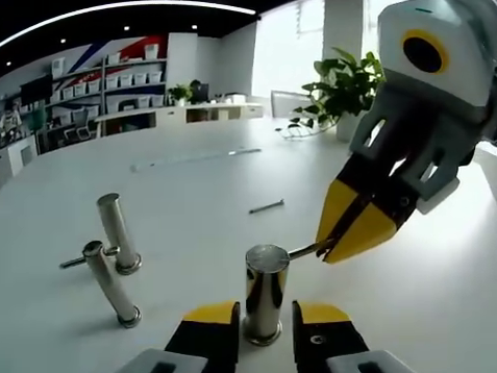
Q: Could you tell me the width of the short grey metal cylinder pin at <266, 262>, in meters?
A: 0.017 m
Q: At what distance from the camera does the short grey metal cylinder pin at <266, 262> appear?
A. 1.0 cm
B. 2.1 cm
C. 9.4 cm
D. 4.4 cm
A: C
